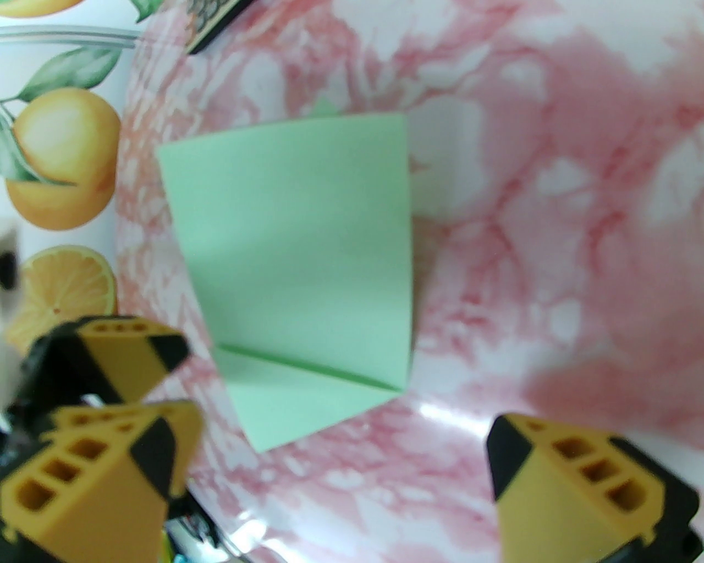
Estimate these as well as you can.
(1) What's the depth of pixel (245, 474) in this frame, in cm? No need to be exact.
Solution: 25 cm from the camera.
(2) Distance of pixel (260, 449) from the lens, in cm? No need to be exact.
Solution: Around 21 cm.
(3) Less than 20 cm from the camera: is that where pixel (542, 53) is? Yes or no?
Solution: Yes
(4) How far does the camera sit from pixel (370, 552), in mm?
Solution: Approximately 156 mm.
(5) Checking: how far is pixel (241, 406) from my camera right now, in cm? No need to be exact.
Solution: 19 cm or so.
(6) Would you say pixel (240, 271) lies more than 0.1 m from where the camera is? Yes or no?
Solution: Yes
